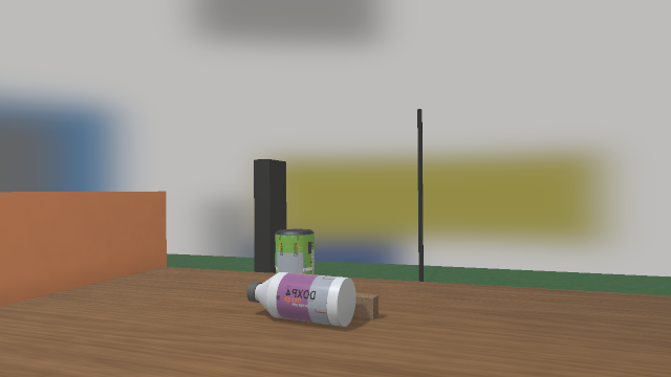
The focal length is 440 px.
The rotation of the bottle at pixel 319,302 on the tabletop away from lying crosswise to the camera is 25°.
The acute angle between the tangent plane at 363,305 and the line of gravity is 0°.
